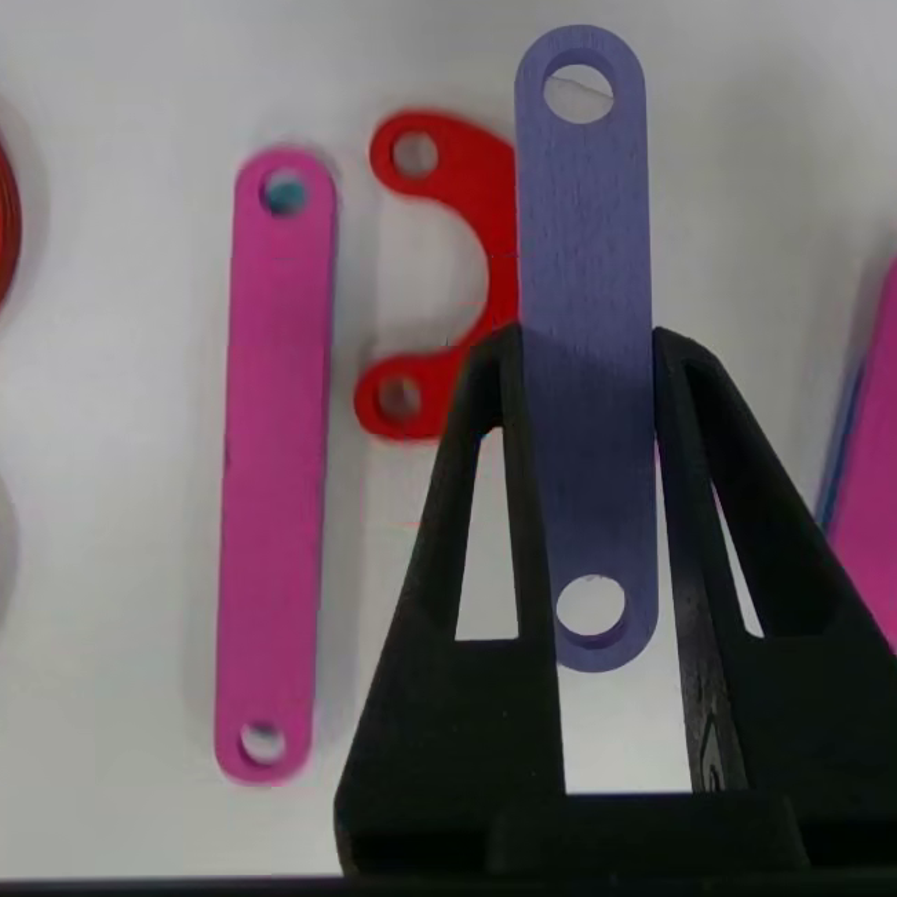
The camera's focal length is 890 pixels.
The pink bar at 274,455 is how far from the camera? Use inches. Looks like 7.1 inches.
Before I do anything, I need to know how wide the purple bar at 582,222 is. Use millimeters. Looks like 17 millimeters.
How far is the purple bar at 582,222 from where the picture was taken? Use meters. It's about 0.119 meters away.
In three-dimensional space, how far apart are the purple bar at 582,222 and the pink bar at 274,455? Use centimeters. approx 9.1 centimeters
